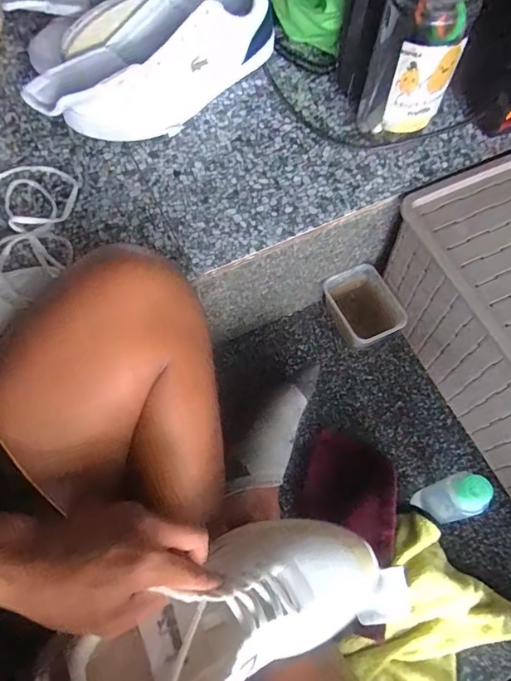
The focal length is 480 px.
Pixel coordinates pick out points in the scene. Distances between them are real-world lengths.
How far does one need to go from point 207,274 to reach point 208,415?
0.530 ft

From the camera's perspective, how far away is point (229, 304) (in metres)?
0.591

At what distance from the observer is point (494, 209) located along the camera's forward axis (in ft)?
1.870

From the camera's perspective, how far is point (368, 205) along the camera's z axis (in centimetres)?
56.2

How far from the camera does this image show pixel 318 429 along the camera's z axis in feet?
2.046

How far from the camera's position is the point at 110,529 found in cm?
32.4

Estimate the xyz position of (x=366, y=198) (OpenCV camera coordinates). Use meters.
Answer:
(0.126, -0.162, 0.565)

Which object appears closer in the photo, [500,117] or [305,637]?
[305,637]

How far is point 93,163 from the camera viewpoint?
0.576m

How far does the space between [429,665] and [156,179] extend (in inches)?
24.63

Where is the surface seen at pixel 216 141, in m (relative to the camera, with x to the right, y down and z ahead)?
(-0.049, -0.242, 0.596)

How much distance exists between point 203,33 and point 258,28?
0.299 ft

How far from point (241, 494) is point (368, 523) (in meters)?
0.142

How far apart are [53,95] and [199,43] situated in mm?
173

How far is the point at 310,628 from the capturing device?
0.385m

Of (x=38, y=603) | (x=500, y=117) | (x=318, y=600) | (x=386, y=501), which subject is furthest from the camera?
(x=500, y=117)

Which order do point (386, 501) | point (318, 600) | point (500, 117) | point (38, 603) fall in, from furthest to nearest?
point (500, 117) → point (386, 501) → point (318, 600) → point (38, 603)

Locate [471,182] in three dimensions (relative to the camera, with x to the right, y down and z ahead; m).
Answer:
(0.255, -0.186, 0.586)

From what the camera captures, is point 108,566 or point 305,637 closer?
point 108,566

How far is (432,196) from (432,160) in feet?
0.172

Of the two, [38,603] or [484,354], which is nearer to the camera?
[38,603]

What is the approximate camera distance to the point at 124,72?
1.799ft

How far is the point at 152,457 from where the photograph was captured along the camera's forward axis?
1.339 feet
